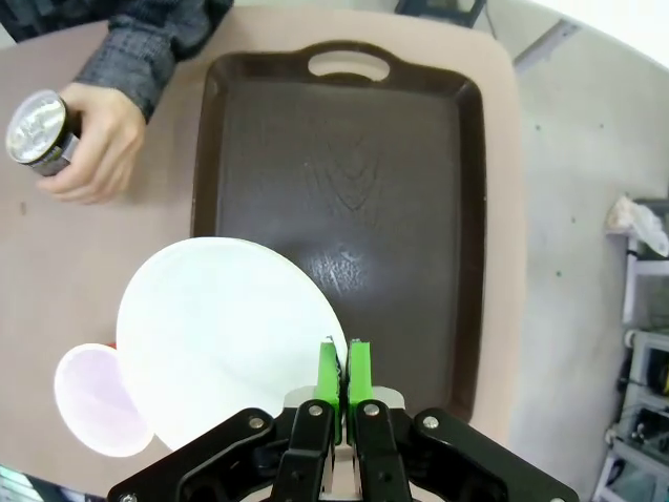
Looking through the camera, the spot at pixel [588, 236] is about 56.2 in away.
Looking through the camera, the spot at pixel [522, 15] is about 53.8 in away.
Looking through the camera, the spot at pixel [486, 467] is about 2.9 in away.
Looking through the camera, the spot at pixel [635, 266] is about 56.1 in away.
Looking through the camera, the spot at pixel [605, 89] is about 57.2 in away.
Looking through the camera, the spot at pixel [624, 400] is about 53.5 in away.
